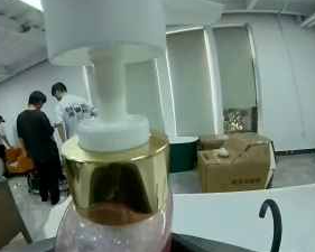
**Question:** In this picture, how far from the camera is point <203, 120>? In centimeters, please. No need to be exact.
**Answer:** 299 cm

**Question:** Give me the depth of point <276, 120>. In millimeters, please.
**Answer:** 2752 mm

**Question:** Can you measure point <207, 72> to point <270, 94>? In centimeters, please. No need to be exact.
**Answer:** 114 cm

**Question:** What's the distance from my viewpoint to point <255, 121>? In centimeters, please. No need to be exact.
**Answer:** 294 cm

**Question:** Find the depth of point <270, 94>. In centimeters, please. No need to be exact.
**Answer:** 272 cm

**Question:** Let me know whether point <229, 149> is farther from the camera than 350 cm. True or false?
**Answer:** false

